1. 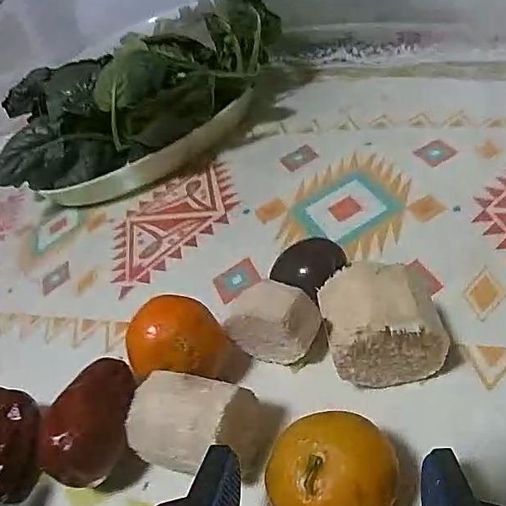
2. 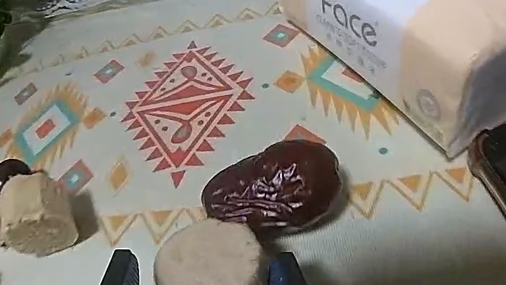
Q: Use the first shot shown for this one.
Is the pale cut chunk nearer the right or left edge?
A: right
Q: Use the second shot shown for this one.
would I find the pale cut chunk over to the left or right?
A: left
